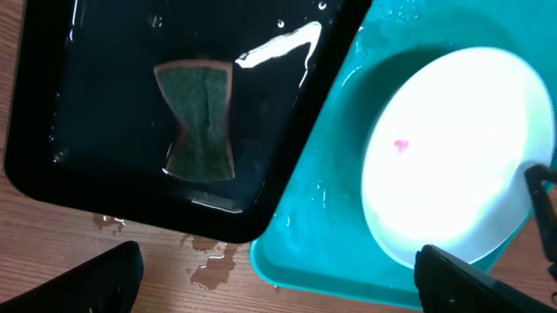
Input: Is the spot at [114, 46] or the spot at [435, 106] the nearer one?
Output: The spot at [114, 46]
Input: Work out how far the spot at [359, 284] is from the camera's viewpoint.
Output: Approximately 331 mm
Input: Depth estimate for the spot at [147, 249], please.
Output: Approximately 269 mm
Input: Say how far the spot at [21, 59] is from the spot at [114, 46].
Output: Approximately 54 mm
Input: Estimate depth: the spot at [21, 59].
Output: Approximately 162 mm
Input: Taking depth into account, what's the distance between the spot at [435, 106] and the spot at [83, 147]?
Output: Approximately 295 mm
